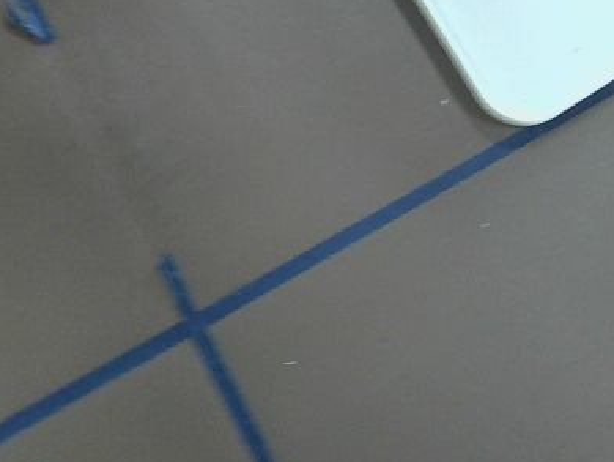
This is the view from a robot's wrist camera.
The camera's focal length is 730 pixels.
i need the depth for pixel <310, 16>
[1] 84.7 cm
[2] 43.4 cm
[2]
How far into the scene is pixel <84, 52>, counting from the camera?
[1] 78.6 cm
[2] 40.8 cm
[2]
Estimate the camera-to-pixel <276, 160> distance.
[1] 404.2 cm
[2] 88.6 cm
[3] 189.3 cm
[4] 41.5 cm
[4]
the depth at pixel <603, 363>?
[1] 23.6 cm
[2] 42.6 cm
[2]
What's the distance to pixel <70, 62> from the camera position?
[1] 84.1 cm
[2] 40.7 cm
[2]
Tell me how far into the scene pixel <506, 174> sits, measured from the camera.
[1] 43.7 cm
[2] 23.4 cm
[1]
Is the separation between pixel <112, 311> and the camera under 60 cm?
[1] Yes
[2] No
[1]
